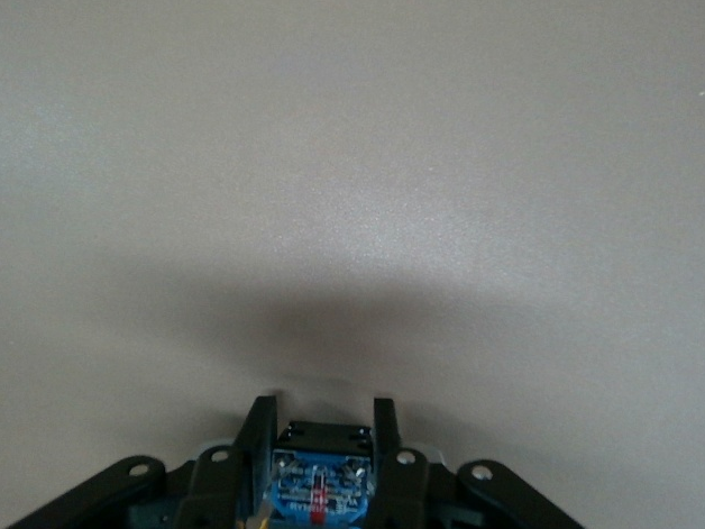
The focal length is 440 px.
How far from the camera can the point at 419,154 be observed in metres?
0.170

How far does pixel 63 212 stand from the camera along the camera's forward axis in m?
0.176

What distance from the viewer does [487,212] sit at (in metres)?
0.168

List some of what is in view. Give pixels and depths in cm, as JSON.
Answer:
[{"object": "small blue-faced component", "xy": [319, 481], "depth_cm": 13.8}]

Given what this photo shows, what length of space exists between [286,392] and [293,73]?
0.126 metres

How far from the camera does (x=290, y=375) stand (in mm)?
170

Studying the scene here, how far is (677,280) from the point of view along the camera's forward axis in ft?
0.537

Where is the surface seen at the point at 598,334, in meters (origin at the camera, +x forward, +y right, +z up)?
(0.165, 0.094, -0.027)

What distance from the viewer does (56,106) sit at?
0.582 ft

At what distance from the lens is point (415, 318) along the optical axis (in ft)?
0.552

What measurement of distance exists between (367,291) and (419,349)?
3.0cm

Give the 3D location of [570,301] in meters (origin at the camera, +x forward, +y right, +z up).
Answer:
(0.166, 0.084, -0.014)

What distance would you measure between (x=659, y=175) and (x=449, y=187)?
8.1cm

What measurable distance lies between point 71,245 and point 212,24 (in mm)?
106

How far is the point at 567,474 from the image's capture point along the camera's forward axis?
6.45 inches
